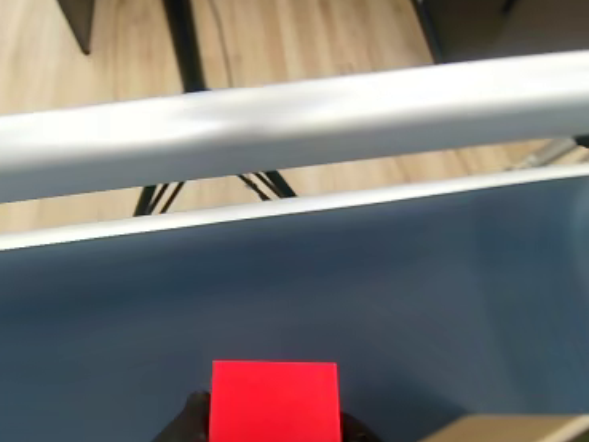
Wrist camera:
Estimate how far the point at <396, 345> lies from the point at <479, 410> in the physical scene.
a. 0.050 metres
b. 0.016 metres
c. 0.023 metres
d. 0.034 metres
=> a
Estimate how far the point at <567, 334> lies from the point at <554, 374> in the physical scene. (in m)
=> 0.022 metres.
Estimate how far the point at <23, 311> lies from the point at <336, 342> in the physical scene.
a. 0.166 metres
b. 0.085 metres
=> a
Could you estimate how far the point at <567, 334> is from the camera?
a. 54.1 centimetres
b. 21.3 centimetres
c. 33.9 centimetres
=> b
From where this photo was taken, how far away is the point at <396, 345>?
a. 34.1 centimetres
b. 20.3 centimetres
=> b
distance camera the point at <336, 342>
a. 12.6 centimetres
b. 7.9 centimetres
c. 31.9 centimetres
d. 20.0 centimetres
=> d
